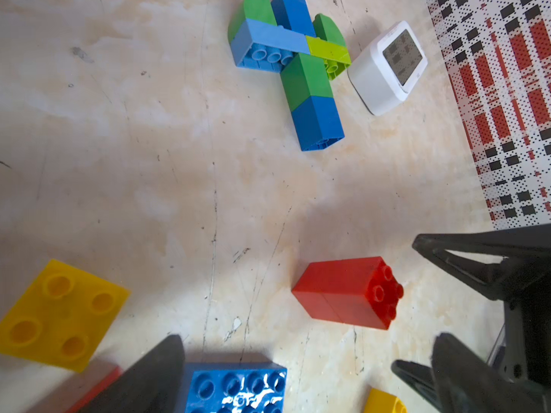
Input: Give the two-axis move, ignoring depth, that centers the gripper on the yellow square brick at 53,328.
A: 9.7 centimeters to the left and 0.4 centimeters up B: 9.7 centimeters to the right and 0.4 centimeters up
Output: A
